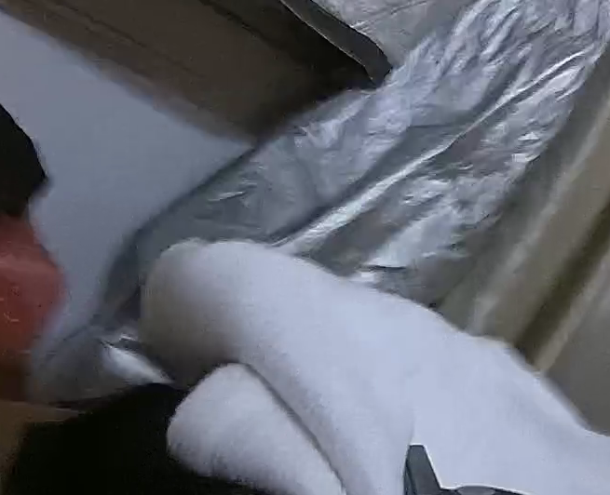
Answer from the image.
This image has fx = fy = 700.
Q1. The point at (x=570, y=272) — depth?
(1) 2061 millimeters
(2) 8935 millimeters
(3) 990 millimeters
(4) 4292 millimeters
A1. 3

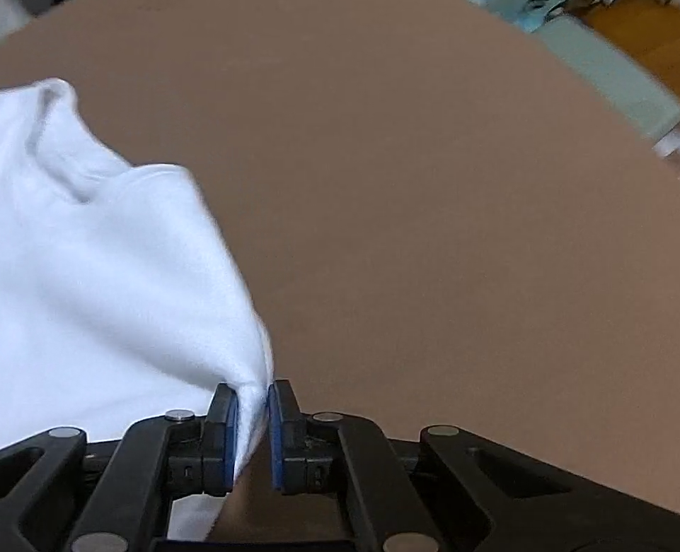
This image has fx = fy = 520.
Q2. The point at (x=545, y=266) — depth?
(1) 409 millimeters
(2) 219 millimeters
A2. 2

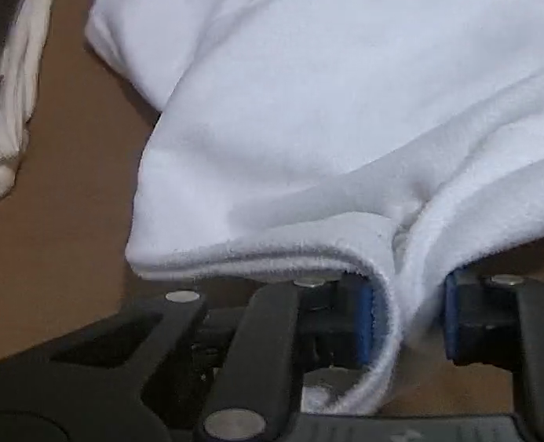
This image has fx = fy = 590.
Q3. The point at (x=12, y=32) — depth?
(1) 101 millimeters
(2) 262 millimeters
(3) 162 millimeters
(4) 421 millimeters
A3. 4

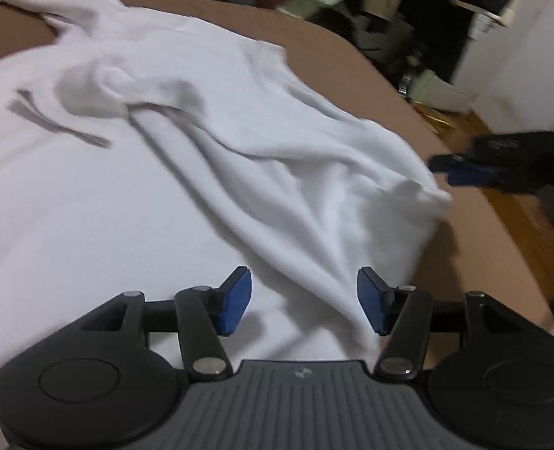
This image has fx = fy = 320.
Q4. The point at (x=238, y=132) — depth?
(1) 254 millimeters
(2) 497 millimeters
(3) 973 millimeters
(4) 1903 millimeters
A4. 1

